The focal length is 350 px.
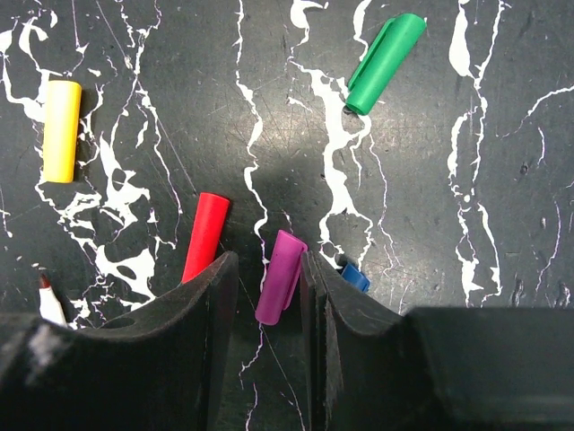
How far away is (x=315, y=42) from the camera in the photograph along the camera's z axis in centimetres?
14.8

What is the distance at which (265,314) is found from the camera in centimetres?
15.6

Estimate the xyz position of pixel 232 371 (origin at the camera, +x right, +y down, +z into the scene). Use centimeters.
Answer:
(-2.6, 7.3, 16.9)

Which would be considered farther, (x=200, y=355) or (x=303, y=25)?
(x=303, y=25)

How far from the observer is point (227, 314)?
11.9 centimetres

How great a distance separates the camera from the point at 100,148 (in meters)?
0.154

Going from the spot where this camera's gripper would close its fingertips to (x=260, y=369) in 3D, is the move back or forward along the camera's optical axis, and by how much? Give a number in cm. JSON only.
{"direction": "forward", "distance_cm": 2.0}

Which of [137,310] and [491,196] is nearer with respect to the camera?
[137,310]

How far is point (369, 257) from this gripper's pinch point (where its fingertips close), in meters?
0.047

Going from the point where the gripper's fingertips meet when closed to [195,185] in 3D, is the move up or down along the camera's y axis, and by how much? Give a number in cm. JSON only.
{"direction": "up", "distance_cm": 3.2}

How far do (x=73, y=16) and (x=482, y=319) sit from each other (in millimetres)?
183

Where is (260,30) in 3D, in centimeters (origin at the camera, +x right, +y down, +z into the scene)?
(-1.1, -7.9, 14.7)

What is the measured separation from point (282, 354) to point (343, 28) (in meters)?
0.148

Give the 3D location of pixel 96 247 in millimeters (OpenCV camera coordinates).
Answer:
(-88, 13, 161)

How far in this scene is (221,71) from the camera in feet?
0.490

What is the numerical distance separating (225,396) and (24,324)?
0.520 ft

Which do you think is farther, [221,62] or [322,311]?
[221,62]

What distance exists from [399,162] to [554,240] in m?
0.081

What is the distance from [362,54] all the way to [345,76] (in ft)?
0.038

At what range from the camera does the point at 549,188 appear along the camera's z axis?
156 mm

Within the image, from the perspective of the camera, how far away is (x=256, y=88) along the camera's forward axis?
150 millimetres

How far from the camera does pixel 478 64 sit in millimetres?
148

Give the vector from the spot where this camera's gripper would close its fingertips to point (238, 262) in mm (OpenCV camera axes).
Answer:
(-13, 2, 4)

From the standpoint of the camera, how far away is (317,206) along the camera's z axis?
15.8cm

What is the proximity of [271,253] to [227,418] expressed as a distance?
0.087m
